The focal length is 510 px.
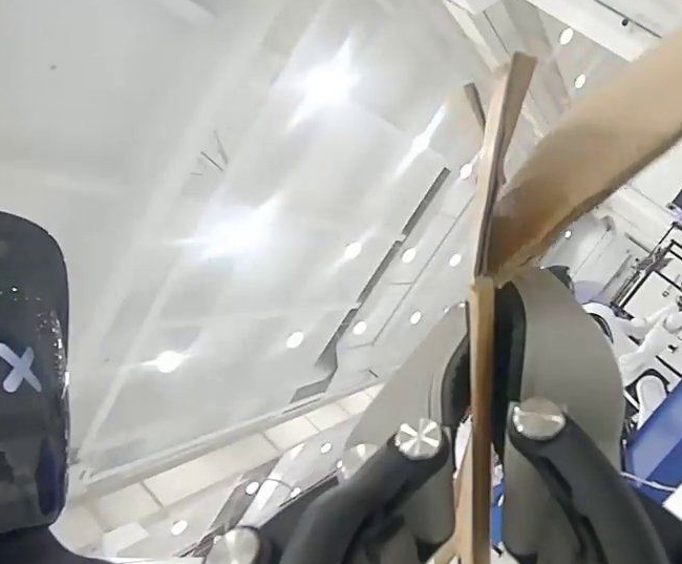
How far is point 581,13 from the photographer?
402.5cm

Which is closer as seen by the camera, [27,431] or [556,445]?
[556,445]

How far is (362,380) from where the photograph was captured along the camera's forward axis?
691.0cm

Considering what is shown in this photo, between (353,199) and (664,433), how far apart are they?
438.2 centimetres

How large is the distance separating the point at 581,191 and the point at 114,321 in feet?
15.34

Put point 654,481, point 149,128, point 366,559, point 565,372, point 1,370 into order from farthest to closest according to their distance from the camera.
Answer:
point 149,128 → point 654,481 → point 1,370 → point 565,372 → point 366,559

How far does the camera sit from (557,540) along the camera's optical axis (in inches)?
2.85

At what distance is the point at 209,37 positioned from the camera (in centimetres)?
373.8

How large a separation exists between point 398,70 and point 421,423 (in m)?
5.20

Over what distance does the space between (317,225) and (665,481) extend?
4.36 meters

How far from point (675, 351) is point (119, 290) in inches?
154.01

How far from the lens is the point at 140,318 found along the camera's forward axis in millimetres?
4517

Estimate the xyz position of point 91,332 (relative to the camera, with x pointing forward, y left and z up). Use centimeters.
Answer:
(431.3, 186.4, -39.3)

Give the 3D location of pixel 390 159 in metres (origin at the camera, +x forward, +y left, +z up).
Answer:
(5.344, -0.575, 1.290)

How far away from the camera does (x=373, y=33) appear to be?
4.48 metres

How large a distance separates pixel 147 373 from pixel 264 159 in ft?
7.04

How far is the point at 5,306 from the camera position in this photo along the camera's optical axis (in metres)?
0.36

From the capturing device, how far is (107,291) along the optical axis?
423.7 cm

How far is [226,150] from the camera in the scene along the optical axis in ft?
13.95

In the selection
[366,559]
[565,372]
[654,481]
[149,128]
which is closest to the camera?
[366,559]

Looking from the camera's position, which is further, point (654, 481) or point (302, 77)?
point (302, 77)

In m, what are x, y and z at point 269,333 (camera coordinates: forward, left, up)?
(5.525, 0.680, -0.540)

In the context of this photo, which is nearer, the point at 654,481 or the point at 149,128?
the point at 654,481
